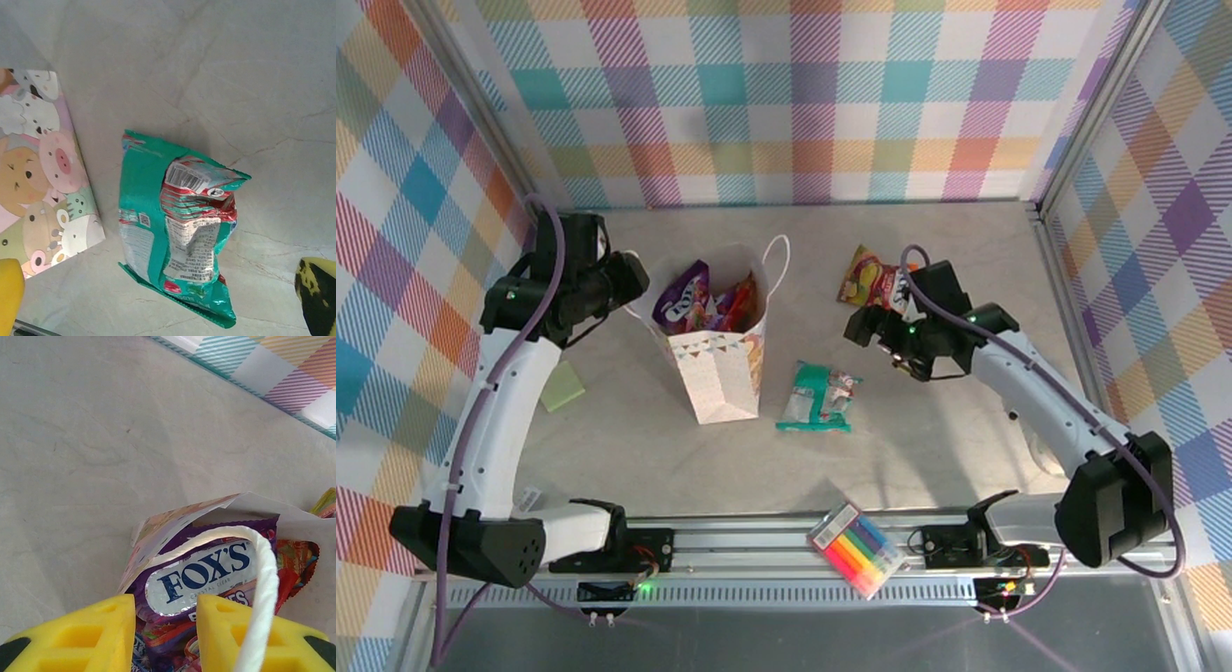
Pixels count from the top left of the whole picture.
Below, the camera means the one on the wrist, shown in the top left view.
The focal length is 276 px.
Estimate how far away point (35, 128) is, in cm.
27.5
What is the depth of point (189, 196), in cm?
20.1
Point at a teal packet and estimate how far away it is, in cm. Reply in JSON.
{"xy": [175, 245], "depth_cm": 22.5}
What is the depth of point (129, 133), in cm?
26.9
